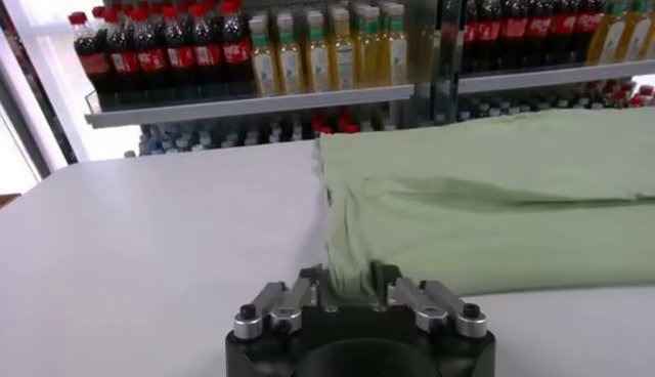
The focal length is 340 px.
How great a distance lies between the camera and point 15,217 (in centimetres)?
33.1

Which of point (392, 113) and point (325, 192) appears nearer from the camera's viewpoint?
point (325, 192)

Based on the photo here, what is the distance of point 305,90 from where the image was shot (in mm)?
941

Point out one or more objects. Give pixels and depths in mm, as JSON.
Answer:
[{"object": "green hem", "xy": [353, 282], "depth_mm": 241}]

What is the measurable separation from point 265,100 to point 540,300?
2.735 feet

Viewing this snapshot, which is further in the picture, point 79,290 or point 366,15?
point 366,15

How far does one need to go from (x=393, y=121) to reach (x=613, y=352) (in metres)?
0.977

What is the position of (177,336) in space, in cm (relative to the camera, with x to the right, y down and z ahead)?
(-9.2, 8.7, 20.5)

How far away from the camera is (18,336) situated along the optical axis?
212mm

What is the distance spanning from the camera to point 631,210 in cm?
28.3

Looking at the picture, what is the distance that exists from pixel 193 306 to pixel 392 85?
0.860 metres

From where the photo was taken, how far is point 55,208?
34.2 cm

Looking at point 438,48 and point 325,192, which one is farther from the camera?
point 438,48

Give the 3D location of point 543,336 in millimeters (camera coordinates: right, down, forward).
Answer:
(123, 81, 189)

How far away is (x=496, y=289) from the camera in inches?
9.29

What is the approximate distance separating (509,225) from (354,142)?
210 mm

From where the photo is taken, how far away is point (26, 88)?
4.828ft

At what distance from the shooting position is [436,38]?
80.9cm
